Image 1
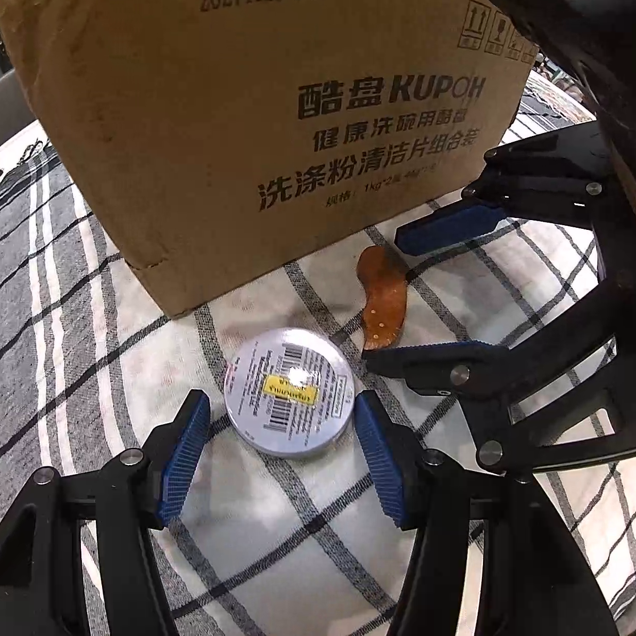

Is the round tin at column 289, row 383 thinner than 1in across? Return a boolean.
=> False
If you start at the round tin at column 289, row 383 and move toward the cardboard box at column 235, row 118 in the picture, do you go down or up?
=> Up
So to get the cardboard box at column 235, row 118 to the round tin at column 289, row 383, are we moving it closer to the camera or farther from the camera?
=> Farther
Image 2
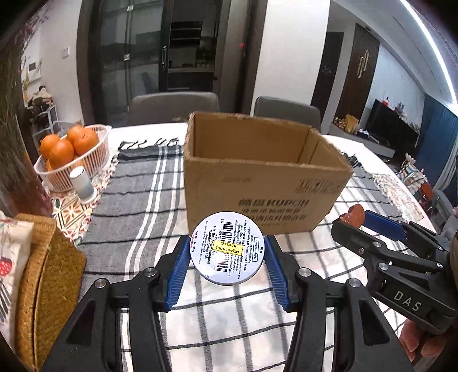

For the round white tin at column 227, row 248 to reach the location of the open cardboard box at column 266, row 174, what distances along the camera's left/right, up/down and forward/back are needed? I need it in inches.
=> 1.7in right, then 2.2in up, then 3.3in forward
